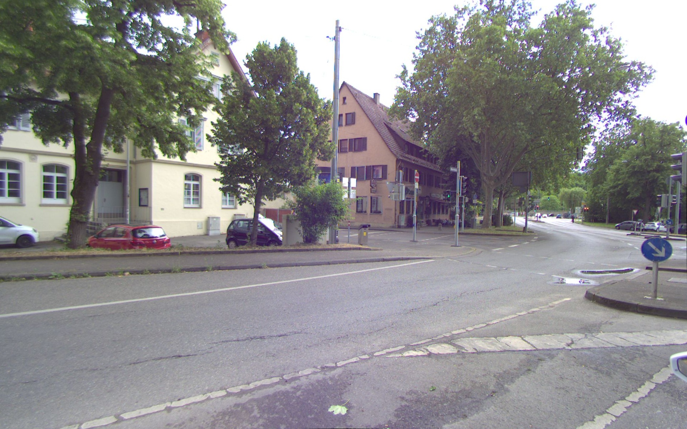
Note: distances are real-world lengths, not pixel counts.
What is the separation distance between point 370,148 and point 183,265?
1111 inches

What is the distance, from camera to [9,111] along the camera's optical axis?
33.5 feet

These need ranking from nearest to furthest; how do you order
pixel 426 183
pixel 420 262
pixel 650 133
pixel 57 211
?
pixel 420 262
pixel 57 211
pixel 426 183
pixel 650 133

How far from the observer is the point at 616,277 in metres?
8.07

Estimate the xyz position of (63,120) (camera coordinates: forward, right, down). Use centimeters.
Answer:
(1127, -903, -297)

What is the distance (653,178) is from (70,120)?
245 ft

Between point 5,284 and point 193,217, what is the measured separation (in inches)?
684

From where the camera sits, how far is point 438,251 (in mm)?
13457

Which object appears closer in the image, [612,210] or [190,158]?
[190,158]

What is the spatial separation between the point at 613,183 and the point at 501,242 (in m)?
60.7

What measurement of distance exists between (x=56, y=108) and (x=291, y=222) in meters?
8.64

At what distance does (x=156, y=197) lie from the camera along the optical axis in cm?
2147

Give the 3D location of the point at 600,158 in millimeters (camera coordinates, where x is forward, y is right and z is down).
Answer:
(75778, 54756, -12166)

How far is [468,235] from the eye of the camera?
24127 millimetres

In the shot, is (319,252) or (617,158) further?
(617,158)

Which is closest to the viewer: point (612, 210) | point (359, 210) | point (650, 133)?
point (359, 210)

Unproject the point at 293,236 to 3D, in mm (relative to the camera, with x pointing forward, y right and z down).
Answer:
(14774, -2219, 780)

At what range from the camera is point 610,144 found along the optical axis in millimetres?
73028

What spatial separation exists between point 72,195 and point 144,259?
424 cm

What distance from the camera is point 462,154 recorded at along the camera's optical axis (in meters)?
34.8

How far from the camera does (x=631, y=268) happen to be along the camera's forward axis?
10398mm

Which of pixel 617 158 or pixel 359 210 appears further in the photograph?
pixel 617 158

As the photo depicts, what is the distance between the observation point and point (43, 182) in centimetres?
2356
